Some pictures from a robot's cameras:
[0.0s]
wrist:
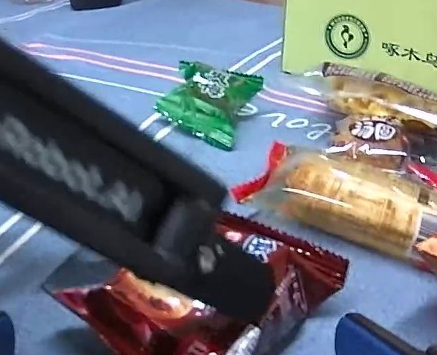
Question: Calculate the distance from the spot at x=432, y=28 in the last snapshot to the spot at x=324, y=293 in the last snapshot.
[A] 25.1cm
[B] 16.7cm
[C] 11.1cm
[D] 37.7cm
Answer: A

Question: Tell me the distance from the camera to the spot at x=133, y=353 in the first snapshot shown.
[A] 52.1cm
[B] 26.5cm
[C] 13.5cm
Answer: C

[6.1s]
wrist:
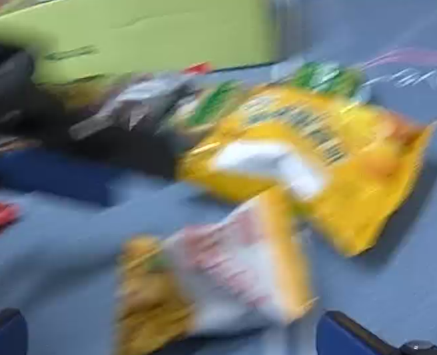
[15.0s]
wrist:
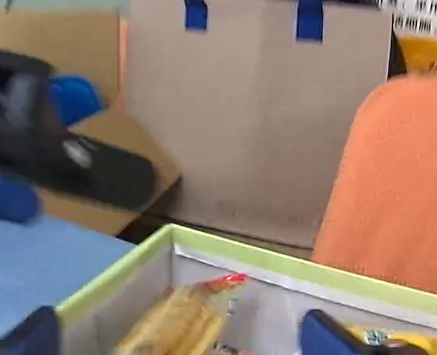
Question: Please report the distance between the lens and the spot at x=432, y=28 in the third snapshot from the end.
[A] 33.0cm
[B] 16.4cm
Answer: A

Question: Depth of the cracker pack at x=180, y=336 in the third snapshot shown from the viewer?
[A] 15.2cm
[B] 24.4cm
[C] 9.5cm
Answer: B

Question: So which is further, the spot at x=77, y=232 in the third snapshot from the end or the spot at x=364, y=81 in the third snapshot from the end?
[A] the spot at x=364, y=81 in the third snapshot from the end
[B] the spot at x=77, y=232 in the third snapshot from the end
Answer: A

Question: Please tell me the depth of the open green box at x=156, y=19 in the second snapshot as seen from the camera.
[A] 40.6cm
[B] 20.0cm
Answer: A

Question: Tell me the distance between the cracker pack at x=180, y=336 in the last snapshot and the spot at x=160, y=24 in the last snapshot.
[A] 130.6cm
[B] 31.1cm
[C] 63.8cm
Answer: C

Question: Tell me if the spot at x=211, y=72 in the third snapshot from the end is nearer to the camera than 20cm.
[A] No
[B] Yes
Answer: A

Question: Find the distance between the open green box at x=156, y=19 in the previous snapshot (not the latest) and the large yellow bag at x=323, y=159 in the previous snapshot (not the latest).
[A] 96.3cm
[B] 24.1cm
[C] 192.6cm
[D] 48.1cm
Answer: B

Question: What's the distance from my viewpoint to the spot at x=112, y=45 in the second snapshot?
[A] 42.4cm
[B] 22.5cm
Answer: A

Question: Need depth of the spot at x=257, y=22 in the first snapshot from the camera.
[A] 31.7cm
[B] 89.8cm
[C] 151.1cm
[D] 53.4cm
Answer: D

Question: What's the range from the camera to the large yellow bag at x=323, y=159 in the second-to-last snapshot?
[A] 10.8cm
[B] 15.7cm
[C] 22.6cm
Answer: C

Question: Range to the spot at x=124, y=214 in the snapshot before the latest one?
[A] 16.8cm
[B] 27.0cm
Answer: B

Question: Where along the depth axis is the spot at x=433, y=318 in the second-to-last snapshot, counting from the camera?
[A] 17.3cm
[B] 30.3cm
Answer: A

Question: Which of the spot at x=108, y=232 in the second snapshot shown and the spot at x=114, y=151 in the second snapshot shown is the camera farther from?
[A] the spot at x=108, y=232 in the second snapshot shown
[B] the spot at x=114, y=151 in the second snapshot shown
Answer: A

